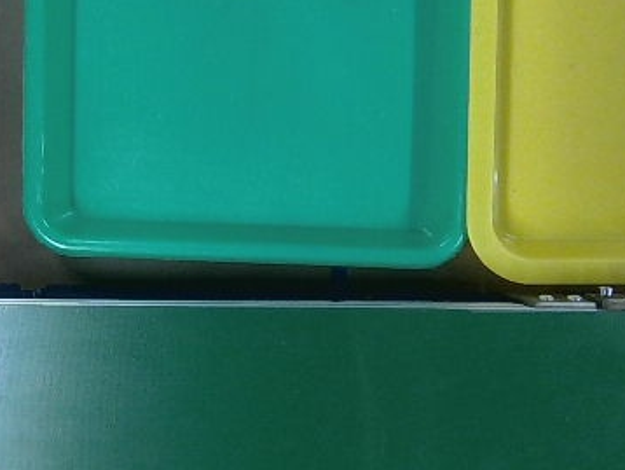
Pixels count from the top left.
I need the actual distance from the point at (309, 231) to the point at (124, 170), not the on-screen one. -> 4.5 in.
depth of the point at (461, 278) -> 19.2 in.
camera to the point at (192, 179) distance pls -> 18.7 in.
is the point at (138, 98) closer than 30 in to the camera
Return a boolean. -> True
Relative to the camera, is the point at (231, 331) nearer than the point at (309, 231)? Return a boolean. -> True
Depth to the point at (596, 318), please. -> 16.5 in.
